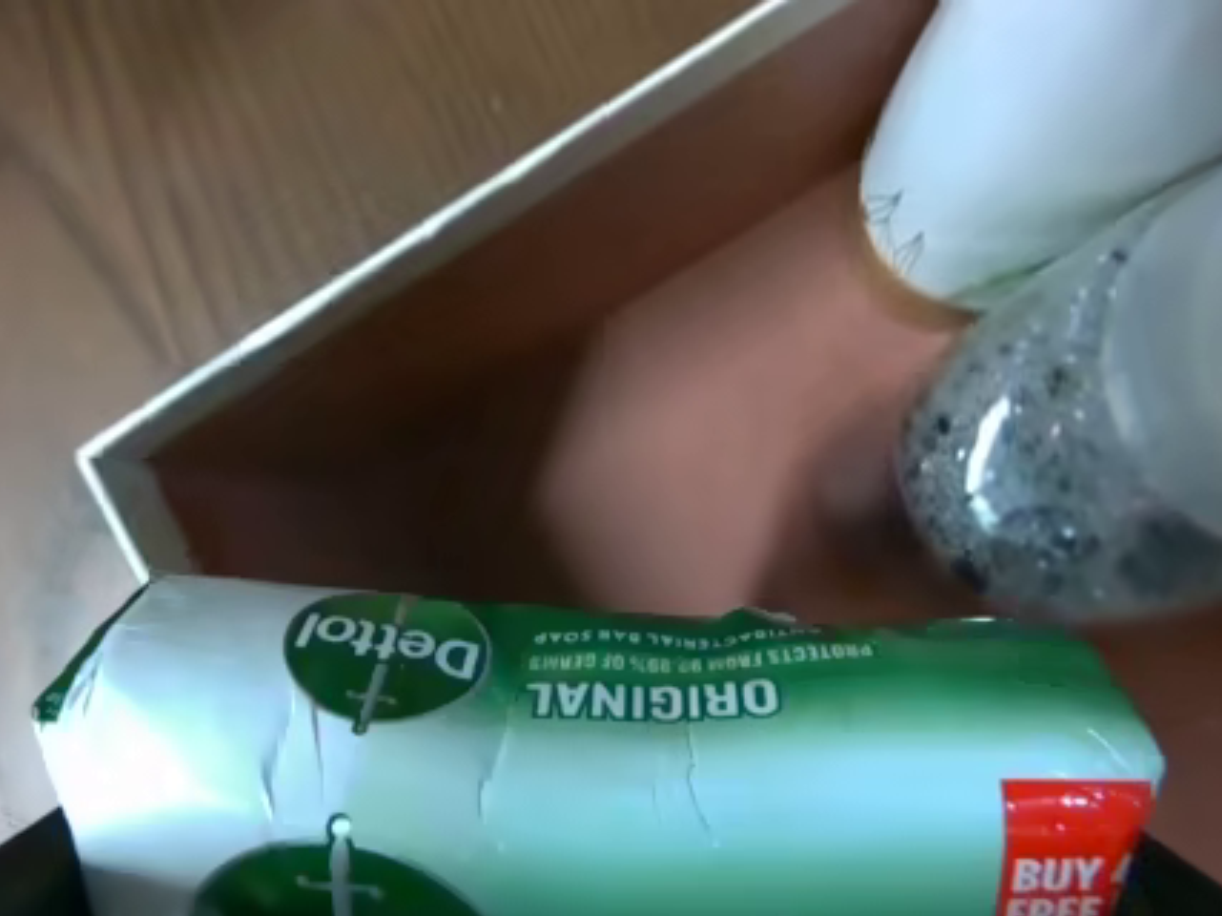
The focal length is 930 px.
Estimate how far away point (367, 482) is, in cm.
21.6
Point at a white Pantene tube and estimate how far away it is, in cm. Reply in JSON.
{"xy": [1068, 101], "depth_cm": 11.1}
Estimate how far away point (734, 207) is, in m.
0.19
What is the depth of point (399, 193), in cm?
21.8
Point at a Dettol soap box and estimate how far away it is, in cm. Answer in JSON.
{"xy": [445, 814], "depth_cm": 6.7}
